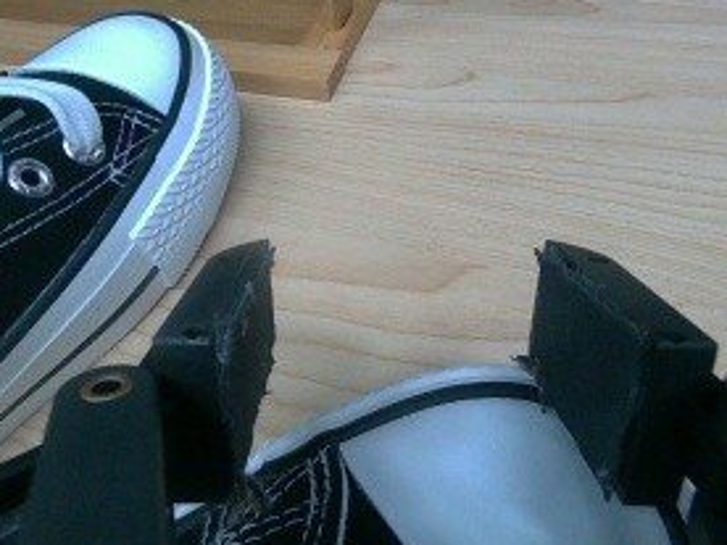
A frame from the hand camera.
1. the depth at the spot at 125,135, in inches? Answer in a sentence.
The camera sees the spot at 125,135 at a depth of 5.9 in.
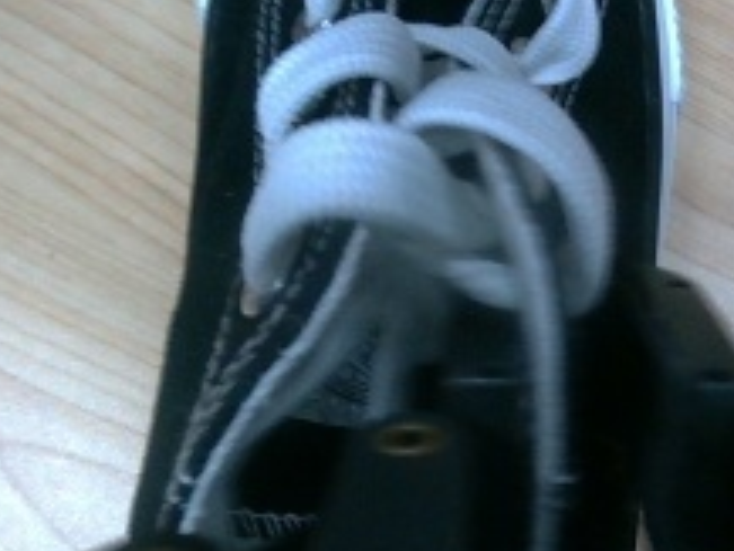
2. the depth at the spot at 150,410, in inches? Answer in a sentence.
The camera sees the spot at 150,410 at a depth of 5.9 in.
